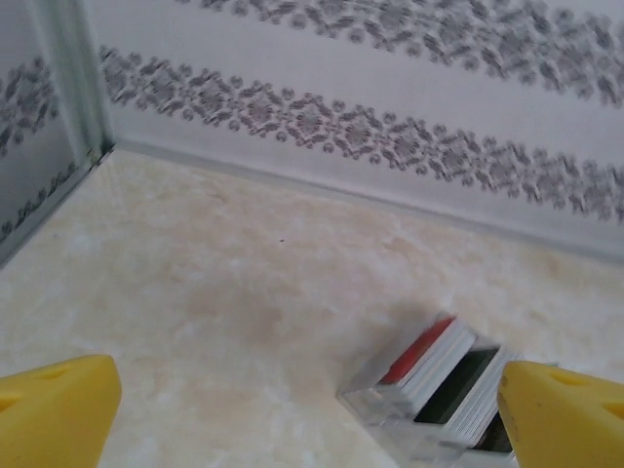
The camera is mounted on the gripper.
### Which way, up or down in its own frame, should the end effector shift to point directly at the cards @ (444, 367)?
Down

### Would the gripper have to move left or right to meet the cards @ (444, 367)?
Right

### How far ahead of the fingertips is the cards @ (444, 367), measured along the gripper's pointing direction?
0.138 meters

